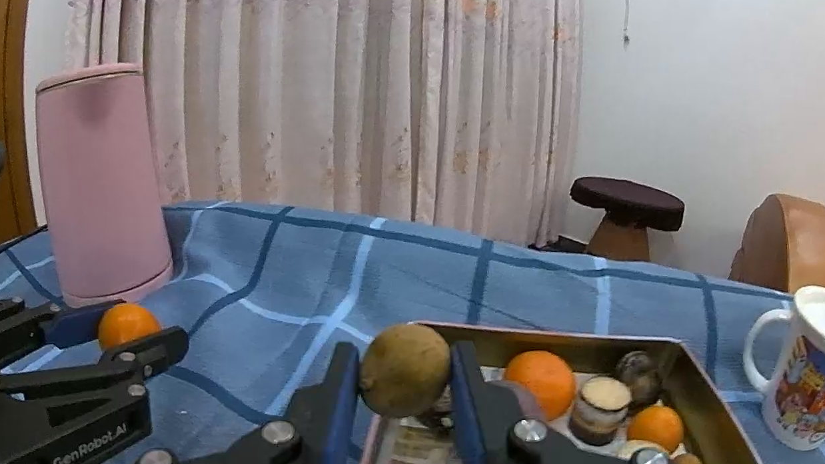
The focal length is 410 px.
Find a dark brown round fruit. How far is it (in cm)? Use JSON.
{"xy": [406, 360], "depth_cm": 11.0}
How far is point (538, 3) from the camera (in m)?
1.765
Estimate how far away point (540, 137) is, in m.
2.107
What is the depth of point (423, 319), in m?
0.323
